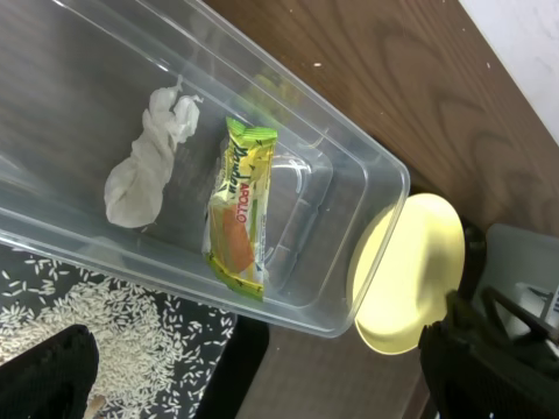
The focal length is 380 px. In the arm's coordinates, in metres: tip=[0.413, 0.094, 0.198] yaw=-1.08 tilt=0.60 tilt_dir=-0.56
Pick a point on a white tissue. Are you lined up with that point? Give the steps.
White tissue: pixel (150, 157)
Spot straight below the gripper: (115, 221)
Offset right in the image ≈ 0.024 m
Offset up in the image ≈ 0.041 m
Image right, in the arm's axes = (cos(yaw), sin(yaw)) = (cos(-1.08), sin(-1.08)) = (0.471, -0.882)
Image up, in the arm's axes = (-sin(yaw), cos(yaw)) = (0.882, 0.471)
Move = offset right × image right + offset up × image up = 0.024 × (0.471, -0.882) + 0.041 × (0.882, 0.471) = (0.047, -0.002) m
New position = tip + move = (0.413, 0.094) + (0.047, -0.002) = (0.460, 0.092) m
Distance to move = √(0.047² + (-0.002)²) = 0.047 m
Lined up (within 0.02 m)? 0.047 ≥ 0.02, so no
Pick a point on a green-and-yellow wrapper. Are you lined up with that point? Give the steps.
Green-and-yellow wrapper: pixel (242, 210)
Spot straight below the gripper: (115, 221)
Offset right in the image ≈ 0.079 m
Offset up in the image ≈ 0.004 m
Image right, in the arm's axes = (cos(yaw), sin(yaw)) = (cos(-1.08), sin(-1.08)) = (0.471, -0.882)
Image up, in the arm's axes = (-sin(yaw), cos(yaw)) = (0.882, 0.471)
Move = offset right × image right + offset up × image up = 0.079 × (0.471, -0.882) + 0.004 × (0.882, 0.471) = (0.041, -0.068) m
New position = tip + move = (0.413, 0.094) + (0.041, -0.068) = (0.454, 0.026) m
Distance to move = √(0.041² + (-0.068)²) = 0.079 m
Lined up (within 0.02 m)? 0.079 ≥ 0.02, so no
